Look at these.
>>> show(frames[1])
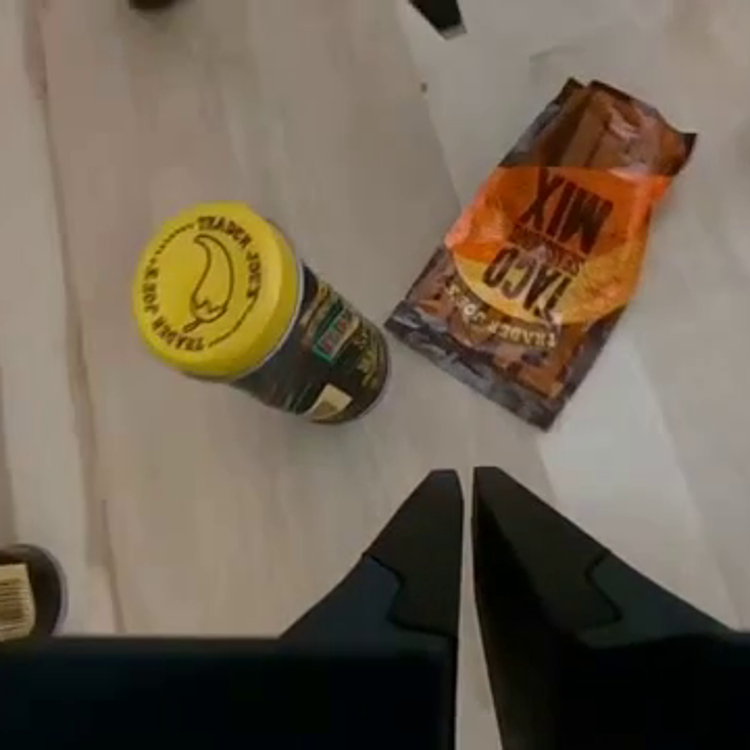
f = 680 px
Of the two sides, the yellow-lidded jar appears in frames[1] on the left.
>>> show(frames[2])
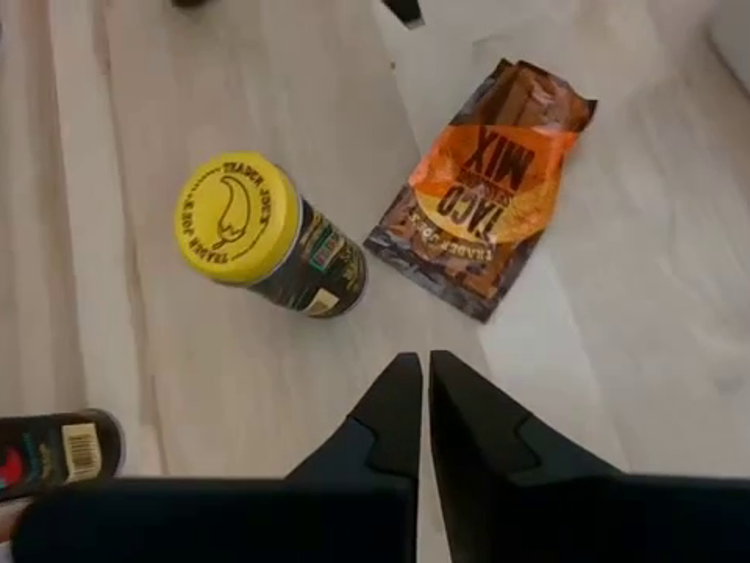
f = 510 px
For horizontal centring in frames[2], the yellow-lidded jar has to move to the right.
